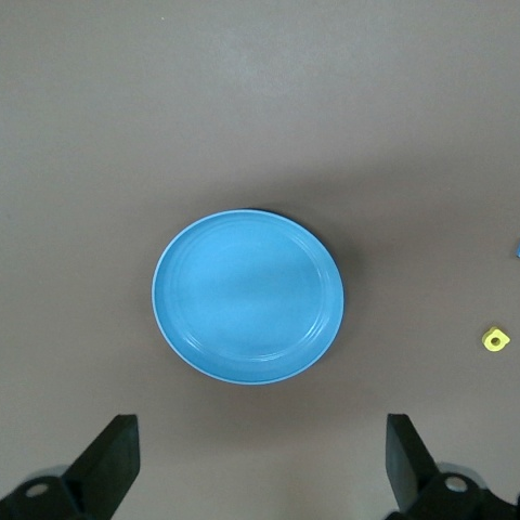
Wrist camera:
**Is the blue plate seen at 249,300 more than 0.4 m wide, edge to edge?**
no

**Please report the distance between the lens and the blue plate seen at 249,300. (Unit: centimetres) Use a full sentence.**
Along the camera's viewing axis, the blue plate seen at 249,300 is 45.1 cm out.

